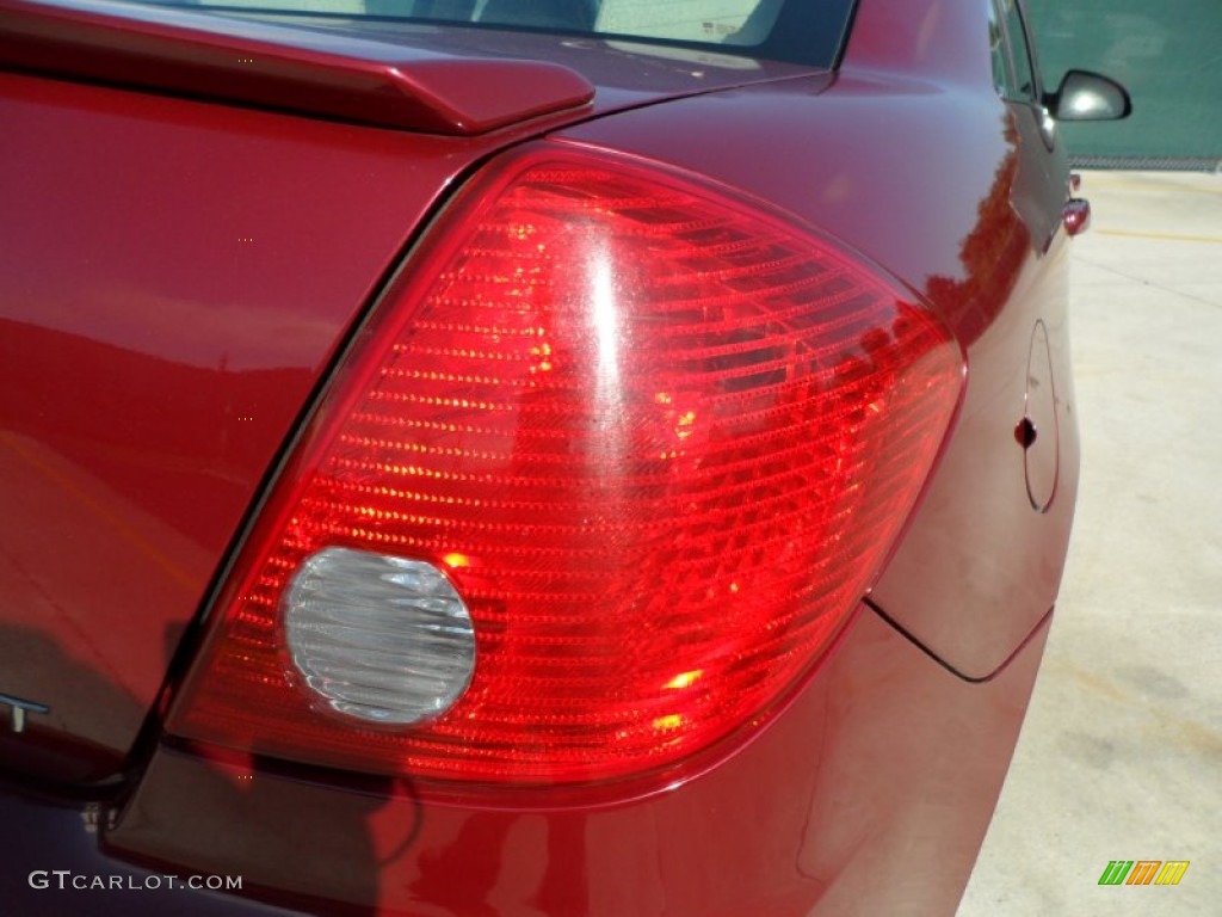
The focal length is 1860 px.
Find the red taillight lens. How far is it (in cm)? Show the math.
Location: (597, 473)
Edges: (187, 736), (889, 284)
Apparent size = sqrt((889 - 187)**2 + (736 - 284)**2) = 835 px
Real size ~ 38.6 cm
Distance from the camera = focal length * real size / apparent size = 1860 * 38.6 / 835 = 86.0 cm
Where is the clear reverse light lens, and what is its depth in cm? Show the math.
Location: (377, 635)
Edges: (292, 582), (466, 688)
Apparent size = sqrt((466 - 292)**2 + (688 - 582)**2) = 204 px
Real size ~ 9.3 cm
Distance from the camera = focal length * real size / apparent size = 1860 * 9.3 / 204 = 84.8 cm
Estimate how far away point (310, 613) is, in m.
0.858
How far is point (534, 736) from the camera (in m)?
0.871
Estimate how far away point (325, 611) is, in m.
0.857
